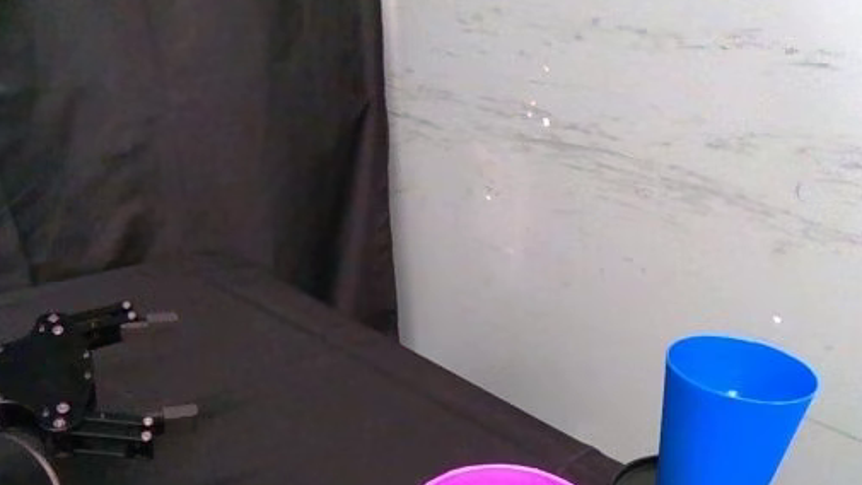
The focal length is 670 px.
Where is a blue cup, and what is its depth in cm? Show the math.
Pixel: (746, 426)
Endpoints: (662, 408), (779, 466)
Apparent span = √((779 − 662)² + (466 − 408)²) = 131 px
Real span ≈ 5.3 cm
Distance from the camera = focal length × real span ÷ apparent span = 670 × 5.3 ÷ 131 = 27.1 cm
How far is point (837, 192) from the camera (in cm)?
59.2
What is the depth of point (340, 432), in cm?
53.2
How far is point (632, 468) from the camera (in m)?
0.355
